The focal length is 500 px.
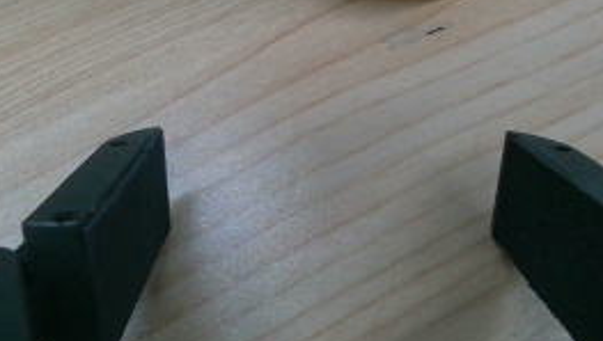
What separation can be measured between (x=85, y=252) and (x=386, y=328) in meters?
0.06

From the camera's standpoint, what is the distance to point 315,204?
111 millimetres

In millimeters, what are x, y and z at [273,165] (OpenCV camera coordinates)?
(-6, -1, 114)

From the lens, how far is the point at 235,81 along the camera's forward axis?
0.12 metres

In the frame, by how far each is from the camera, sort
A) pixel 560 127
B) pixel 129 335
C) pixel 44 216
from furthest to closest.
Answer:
pixel 560 127
pixel 129 335
pixel 44 216

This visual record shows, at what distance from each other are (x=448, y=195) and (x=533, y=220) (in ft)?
0.10

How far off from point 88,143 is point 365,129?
0.213 feet

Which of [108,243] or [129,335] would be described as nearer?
[108,243]

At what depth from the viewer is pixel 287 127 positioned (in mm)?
118

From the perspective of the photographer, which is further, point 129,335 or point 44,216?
point 129,335

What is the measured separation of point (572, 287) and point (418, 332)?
0.03m

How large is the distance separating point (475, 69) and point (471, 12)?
0.064 ft

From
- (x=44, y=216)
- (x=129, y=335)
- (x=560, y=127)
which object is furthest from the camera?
(x=560, y=127)

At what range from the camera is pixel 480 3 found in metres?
0.14

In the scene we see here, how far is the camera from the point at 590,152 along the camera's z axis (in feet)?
0.39

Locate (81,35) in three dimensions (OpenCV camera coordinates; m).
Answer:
(-0.058, -0.035, 0.126)

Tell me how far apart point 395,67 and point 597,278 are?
0.236ft

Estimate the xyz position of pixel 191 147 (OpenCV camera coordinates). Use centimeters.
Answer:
(-2.6, -0.5, 11.5)

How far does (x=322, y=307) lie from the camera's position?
0.10m

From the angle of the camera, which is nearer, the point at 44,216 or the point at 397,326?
the point at 44,216

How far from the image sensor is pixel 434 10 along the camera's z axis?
0.445 feet

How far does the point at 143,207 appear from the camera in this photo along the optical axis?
8.1 centimetres

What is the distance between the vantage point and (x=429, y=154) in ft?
0.38
